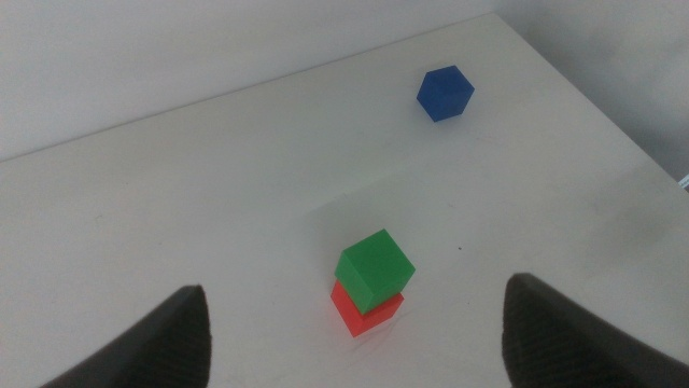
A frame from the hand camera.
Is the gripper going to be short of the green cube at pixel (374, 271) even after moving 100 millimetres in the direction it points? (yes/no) yes
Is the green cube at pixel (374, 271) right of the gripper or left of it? right
